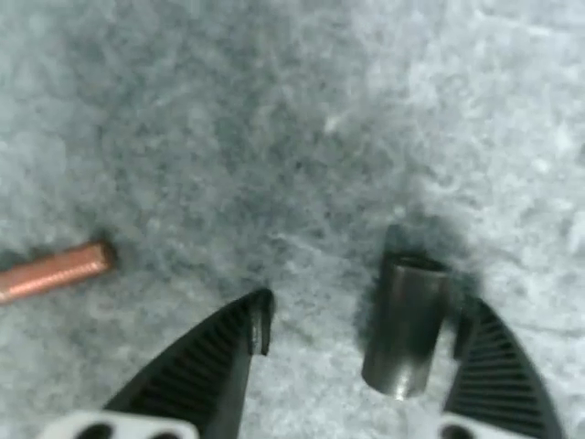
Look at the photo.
the point at (72, 240) distance from lens ... 4.8 inches
the worktop at (273, 137) distance from viewpoint ... 4.5 inches
camera-nearest of the point at (544, 320) and the point at (123, 412) ... the point at (123, 412)
measured depth of the point at (326, 305) ... 4.8 inches
the point at (567, 376) z distance from camera ... 4.8 inches
